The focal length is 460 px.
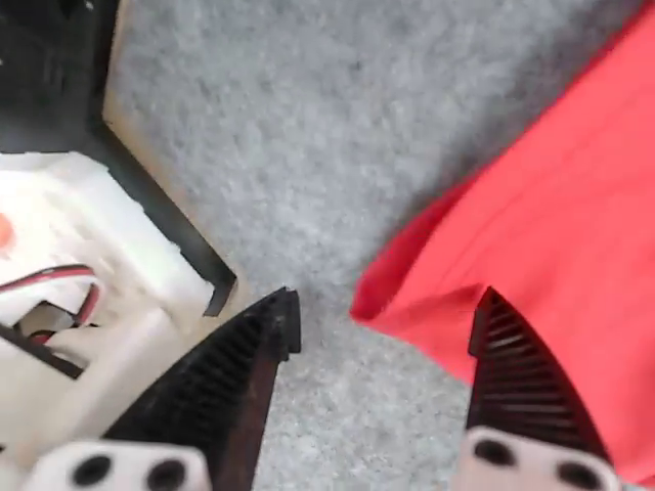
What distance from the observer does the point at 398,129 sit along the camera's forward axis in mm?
106

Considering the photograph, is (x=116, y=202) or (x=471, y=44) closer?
(x=471, y=44)

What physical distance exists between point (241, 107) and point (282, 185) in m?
0.022

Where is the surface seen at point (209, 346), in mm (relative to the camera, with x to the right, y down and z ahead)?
(-25, 23, 103)

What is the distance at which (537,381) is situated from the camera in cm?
9.0

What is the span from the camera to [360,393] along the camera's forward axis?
0.155 meters

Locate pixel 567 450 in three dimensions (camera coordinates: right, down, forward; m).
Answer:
(0.039, 0.034, 0.074)

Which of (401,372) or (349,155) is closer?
(349,155)

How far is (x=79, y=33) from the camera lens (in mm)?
106

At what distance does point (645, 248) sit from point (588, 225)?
0.015 m

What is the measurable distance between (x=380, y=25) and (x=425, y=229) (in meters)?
0.048

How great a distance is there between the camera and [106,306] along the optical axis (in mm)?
131

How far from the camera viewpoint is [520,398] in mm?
86

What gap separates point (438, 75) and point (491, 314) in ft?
0.186

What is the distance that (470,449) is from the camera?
0.243 ft

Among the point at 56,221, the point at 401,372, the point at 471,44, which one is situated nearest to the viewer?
the point at 471,44

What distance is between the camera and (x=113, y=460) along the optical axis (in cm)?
7.2

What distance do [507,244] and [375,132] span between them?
1.71 inches

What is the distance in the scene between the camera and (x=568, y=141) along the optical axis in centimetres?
9.6

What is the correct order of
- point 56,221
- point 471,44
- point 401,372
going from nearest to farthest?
point 471,44 < point 56,221 < point 401,372

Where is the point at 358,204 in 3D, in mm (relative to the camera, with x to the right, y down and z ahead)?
(9, -9, 118)

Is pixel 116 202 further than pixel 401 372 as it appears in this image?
No

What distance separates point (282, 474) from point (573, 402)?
136 mm
